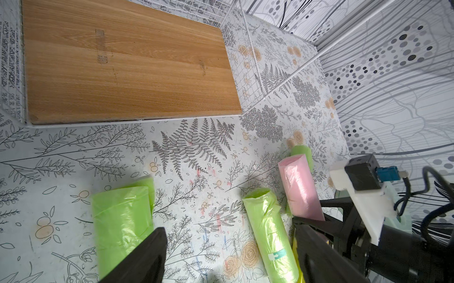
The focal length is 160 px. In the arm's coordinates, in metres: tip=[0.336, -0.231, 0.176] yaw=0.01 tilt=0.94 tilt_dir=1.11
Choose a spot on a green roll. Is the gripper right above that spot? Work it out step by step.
Green roll: pixel (262, 206)
Where the gripper would land: (169, 214)
Gap right in the image ≈ 0.137 m
Gap up in the image ≈ 0.008 m
Image right, in the arm's axes = (cos(yaw), sin(yaw)) = (cos(0.01), sin(0.01)) = (1.000, 0.010)
Image up, in the arm's axes = (-sin(yaw), cos(yaw)) = (-0.010, 1.000)
Move = gap right × image right + gap up × image up = 0.137 × (1.000, 0.010) + 0.008 × (-0.010, 1.000) = (0.137, 0.009) m
New position = tip + move = (0.336, -0.231) + (0.137, 0.009) = (0.473, -0.222) m
Distance to move = √(0.137² + 0.009²) = 0.137 m
Lined up (within 0.02 m)? 0.137 ≥ 0.02, so no
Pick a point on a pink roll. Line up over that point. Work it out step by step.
Pink roll: pixel (303, 201)
Where the gripper would land: (169, 214)
Gap right in the image ≈ 0.193 m
Gap up in the image ≈ 0.016 m
Image right, in the arm's axes = (cos(yaw), sin(yaw)) = (cos(0.01), sin(0.01)) = (1.000, 0.010)
Image up, in the arm's axes = (-sin(yaw), cos(yaw)) = (-0.010, 1.000)
Move = gap right × image right + gap up × image up = 0.193 × (1.000, 0.010) + 0.016 × (-0.010, 1.000) = (0.193, 0.018) m
New position = tip + move = (0.336, -0.231) + (0.193, 0.018) = (0.529, -0.213) m
Distance to move = √(0.193² + 0.018²) = 0.194 m
Lined up already (within 0.02 m)? 0.194 ≥ 0.02, so no
